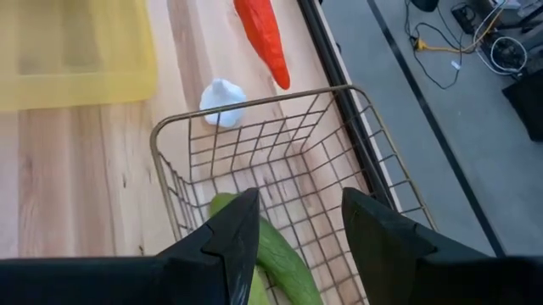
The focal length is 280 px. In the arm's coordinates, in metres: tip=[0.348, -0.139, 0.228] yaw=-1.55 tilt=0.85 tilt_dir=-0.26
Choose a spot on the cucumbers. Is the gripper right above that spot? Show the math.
Cucumbers: at (271, 249)
Where the gripper would land: (220, 255)
Gap right in the picture ≈ 0.047 m
Gap up in the picture ≈ 0.004 m
Picture right, in the arm's axes = (cos(yaw), sin(yaw)) = (cos(-1.55), sin(-1.55)) = (0.021, -1.000)
Picture up, in the arm's axes = (-sin(yaw), cos(yaw)) = (1.000, 0.021)
Move = gap right × picture right + gap up × picture up = 0.047 × (0.021, -1.000) + 0.004 × (1.000, 0.021) = (0.005, -0.047) m
Goal = tip + move = (0.348, -0.139) + (0.005, -0.047) = (0.353, -0.186) m
Distance to move = √(0.005² + (-0.047)²) = 0.047 m
Lined up (within 0.02 m)? 0.047 ≥ 0.02, so no
